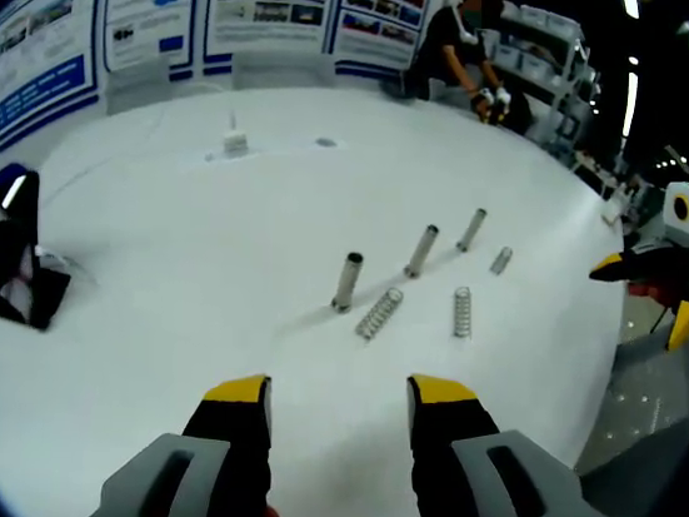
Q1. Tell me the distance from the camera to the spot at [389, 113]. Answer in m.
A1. 0.747 m

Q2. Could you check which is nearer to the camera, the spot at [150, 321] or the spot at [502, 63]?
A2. the spot at [150, 321]

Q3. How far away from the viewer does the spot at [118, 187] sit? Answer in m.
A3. 0.276 m

